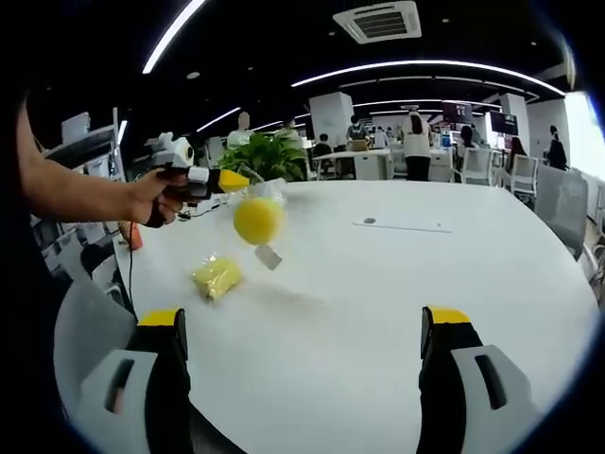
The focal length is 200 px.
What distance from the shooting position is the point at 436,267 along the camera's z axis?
0.325m

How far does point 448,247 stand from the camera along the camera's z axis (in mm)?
371

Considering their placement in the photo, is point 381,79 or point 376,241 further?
point 381,79

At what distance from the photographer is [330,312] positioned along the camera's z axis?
0.287 m

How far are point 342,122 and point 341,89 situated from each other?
106.1cm

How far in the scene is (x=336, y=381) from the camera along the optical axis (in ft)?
0.572

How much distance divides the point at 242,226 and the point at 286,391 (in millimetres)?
235

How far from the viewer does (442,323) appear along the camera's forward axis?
2.82 inches

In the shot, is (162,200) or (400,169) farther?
(400,169)

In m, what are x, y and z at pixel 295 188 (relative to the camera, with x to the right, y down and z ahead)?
(-0.053, -0.222, 1.244)

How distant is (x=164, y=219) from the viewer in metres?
0.278

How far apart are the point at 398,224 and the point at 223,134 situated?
6.365 meters

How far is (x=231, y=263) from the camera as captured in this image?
39.8 cm

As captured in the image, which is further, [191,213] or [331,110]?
[331,110]

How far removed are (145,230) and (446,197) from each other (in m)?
1.690

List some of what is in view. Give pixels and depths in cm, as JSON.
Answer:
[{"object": "yellow ball-shaped sample", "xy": [257, 219], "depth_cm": 28.0}]

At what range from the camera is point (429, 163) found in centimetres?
220.7

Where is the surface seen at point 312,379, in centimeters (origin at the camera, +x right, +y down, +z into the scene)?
(1.0, 18.4, 18.2)
